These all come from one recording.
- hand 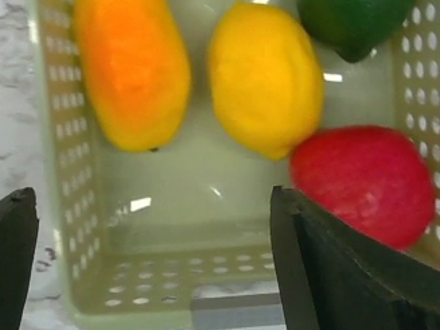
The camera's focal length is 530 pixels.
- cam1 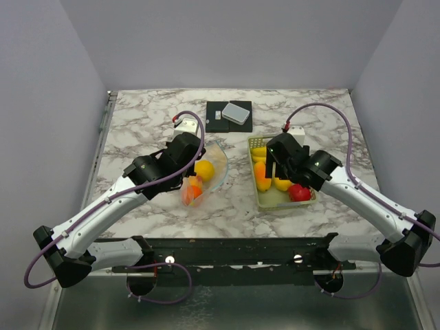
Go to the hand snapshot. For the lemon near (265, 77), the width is 2.4 in.
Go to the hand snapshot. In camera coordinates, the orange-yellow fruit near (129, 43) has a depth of 11.0 in.
